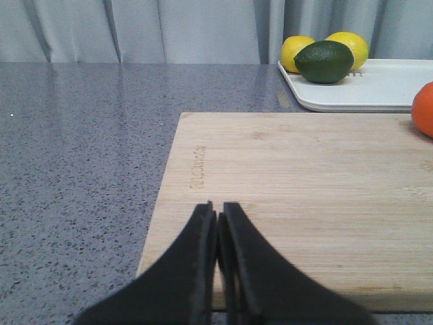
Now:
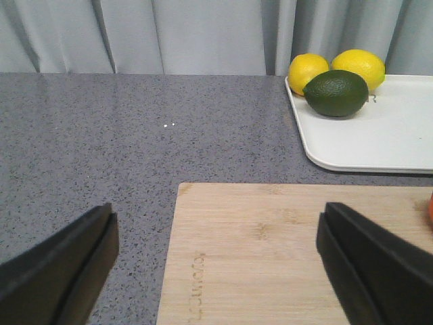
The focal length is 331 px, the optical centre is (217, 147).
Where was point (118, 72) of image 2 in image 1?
[123, 61]
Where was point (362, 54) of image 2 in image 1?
[347, 35]
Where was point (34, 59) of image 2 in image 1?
[46, 50]
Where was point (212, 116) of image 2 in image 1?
[211, 86]
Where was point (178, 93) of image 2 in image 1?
[179, 73]
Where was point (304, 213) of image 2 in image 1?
[297, 126]
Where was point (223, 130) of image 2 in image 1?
[221, 92]
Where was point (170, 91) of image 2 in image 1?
[171, 72]
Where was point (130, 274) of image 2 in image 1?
[136, 167]
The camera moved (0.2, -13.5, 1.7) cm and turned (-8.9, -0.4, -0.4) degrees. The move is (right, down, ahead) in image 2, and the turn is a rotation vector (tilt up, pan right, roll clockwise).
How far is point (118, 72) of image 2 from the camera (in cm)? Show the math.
Match in image 1: (123, 61)
Lens distortion: small
With the camera's turn undone = (123, 61) rotated by (8.9, 0.4, 0.4) degrees = (121, 3)
Disparity in y = 3 - 72 = -69 px
Pixels from centre = 3 - 147 = -144 px
Depth = (focal length × move down - pixels from centre × move ahead) / disparity = (331 × (-13.5) - (-144) × 1.7) / (-69) = (-4468.5 - (-244.8)) / (-69) = -4223.7 / (-69) = 61.2 cm
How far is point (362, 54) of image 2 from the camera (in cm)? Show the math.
Match in image 1: (347, 35)
Lens distortion: small
With the camera's turn undone = (347, 35) rotated by (8.9, 0.4, 0.4) degrees = (360, -25)
Disparity in y = -25 - 54 = -79 px
Pixels from centre = -25 - 147 = -172 px
Depth = (focal length × move down - pixels from centre × move ahead) / disparity = (331 × (-13.5) - (-172) × 1.7) / (-79) = (-4468.5 - (-292.4)) / (-79) = -4176.1 / (-79) = 52.9 cm
